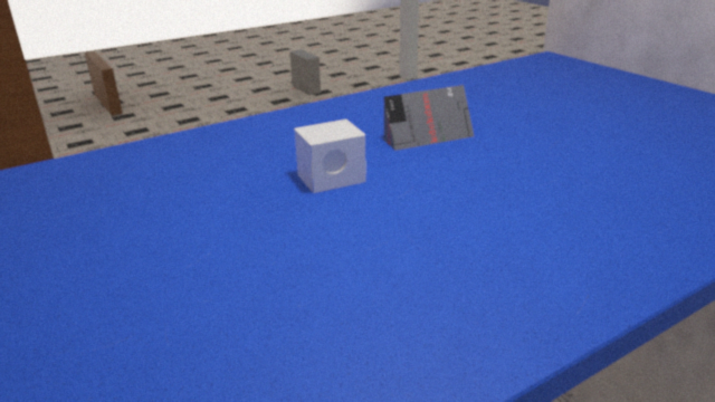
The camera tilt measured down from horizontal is 28°.
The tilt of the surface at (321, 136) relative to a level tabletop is 1°.
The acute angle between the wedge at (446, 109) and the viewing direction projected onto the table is 69°.
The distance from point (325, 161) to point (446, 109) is 225 mm.
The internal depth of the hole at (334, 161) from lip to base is 5 mm.
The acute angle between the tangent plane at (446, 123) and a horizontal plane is 59°.
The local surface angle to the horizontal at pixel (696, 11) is 90°.
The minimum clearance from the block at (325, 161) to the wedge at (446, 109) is 75 mm.
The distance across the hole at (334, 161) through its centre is 30 mm.
